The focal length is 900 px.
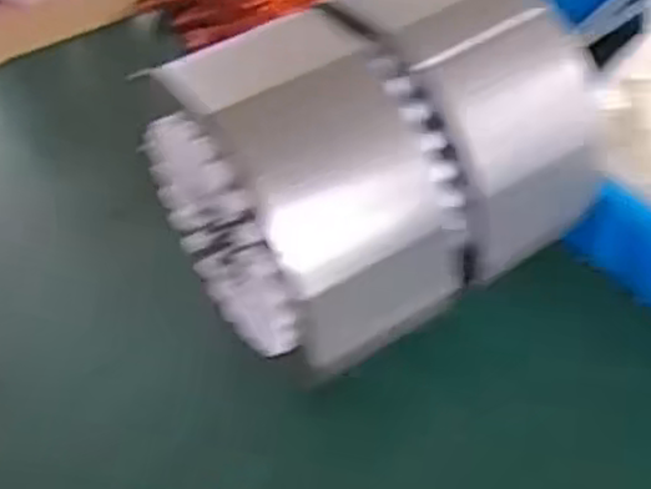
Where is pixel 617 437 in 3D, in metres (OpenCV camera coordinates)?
(0.135, 0.089, 0.408)

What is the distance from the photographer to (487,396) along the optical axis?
0.402m

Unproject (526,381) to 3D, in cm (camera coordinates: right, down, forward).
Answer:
(9.3, 6.3, 40.9)

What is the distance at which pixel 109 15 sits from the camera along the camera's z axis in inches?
32.04

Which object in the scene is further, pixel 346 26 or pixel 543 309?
pixel 543 309

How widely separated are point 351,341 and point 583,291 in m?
0.131

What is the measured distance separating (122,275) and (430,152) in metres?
0.565

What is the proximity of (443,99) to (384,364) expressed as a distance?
0.382 ft

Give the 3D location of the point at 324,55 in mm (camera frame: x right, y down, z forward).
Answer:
(0, -77, 367)

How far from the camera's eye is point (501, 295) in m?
0.421

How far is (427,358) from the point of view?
398 millimetres

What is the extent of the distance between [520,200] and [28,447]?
0.245 meters

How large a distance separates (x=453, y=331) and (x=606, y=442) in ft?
0.288

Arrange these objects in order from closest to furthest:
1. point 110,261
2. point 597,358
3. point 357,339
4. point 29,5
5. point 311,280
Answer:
point 311,280 → point 357,339 → point 597,358 → point 29,5 → point 110,261

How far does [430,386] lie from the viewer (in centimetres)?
39.5

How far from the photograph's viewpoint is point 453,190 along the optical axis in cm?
37.5

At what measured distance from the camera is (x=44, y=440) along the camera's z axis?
1.370ft

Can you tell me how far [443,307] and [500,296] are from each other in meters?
0.042

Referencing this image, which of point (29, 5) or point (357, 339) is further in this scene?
point (29, 5)

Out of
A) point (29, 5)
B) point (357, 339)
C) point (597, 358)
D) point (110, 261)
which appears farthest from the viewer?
point (110, 261)

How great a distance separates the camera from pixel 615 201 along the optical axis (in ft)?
1.364

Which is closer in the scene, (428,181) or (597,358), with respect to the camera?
(428,181)

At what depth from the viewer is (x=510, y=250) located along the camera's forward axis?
40.3 cm
